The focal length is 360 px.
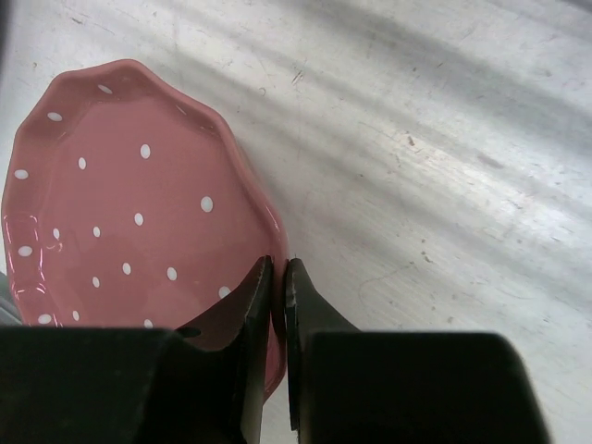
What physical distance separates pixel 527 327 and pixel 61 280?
0.258 meters

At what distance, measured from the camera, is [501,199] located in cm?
16.9

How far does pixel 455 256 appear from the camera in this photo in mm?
176

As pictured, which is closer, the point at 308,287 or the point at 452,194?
the point at 308,287

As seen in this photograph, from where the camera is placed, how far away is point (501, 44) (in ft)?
0.535

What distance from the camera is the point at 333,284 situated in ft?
0.630

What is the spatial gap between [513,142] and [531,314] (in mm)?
81

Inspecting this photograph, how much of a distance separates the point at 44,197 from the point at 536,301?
10.79 inches

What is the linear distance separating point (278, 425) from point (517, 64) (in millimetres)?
222

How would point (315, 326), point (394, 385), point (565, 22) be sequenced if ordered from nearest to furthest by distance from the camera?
point (394, 385) < point (315, 326) < point (565, 22)

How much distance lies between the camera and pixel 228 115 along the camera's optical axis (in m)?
0.198

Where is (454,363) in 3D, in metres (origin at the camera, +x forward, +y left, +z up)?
(0.033, -0.014, -0.012)

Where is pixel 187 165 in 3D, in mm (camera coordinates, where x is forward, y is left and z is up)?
(177, 53, 30)

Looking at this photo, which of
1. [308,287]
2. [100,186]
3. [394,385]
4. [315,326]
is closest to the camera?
[394,385]

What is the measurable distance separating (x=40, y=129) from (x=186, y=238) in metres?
0.111

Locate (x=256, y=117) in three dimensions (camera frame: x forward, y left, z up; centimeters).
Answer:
(19.4, 2.1, 5.9)

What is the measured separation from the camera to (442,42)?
0.554 feet

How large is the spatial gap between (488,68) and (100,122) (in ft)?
0.651

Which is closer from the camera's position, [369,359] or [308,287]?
[369,359]

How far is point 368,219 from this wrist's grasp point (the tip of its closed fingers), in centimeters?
5.9

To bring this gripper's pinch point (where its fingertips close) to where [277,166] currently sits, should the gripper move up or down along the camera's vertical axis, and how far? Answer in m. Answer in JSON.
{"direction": "up", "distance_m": 0.049}

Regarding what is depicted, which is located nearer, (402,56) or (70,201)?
(402,56)

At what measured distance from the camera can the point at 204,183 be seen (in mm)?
173

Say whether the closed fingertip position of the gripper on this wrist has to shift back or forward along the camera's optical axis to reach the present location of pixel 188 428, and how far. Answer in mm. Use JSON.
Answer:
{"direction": "back", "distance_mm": 100}

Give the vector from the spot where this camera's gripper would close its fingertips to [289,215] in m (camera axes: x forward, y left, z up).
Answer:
(0.045, -0.002, 0.023)

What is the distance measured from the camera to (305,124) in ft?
0.618

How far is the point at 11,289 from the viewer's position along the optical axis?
0.214 metres
